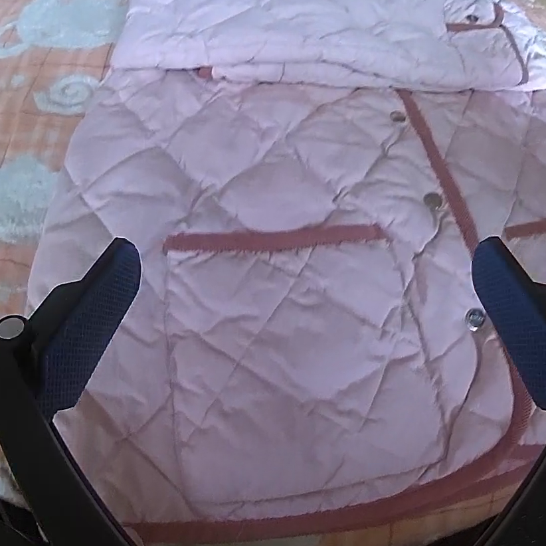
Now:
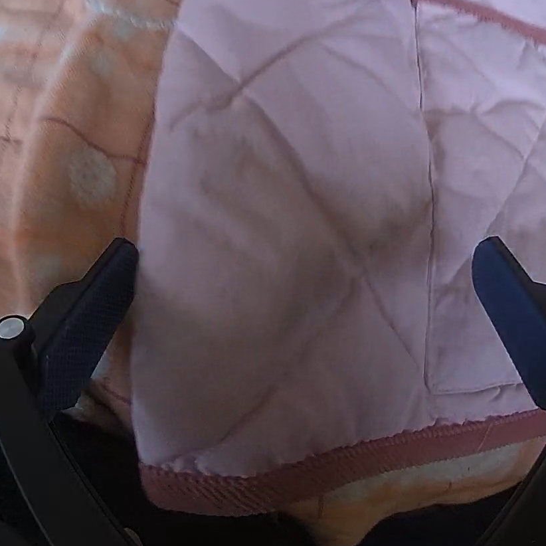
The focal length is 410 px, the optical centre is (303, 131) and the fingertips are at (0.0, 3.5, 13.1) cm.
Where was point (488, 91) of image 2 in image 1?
[209, 316]
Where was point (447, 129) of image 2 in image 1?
[178, 349]
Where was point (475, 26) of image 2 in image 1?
[205, 263]
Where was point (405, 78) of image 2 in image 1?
[150, 320]
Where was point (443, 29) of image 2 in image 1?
[181, 272]
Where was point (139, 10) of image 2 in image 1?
[11, 280]
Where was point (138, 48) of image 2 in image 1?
[13, 307]
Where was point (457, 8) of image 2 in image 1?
[197, 248]
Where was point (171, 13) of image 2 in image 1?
[27, 281]
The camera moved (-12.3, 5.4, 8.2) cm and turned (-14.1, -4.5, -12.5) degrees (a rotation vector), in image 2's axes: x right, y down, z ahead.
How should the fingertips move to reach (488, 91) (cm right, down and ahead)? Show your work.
In image 1: (209, 316)
Lens distortion: too large to triangulate
Depth ≈ 14.9 cm
Right of the camera ≈ 7.3 cm
Down from the camera ≈ -1.6 cm
From the fingertips = (right, down, depth) - fingertips = (7.3, -1.6, 14.9) - (0.0, 3.5, 13.1) = (7.3, -5.1, 1.8) cm
Is that point where the fingertips would close? no
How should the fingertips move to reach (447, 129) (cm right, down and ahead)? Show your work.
In image 1: (178, 349)
Lens distortion: too large to triangulate
Depth ≈ 13.8 cm
Right of the camera ≈ 5.0 cm
Down from the camera ≈ -0.1 cm
From the fingertips = (right, down, depth) - fingertips = (5.0, -0.1, 13.8) - (0.0, 3.5, 13.1) = (5.0, -3.6, 0.7) cm
Is that point where the fingertips would close? no
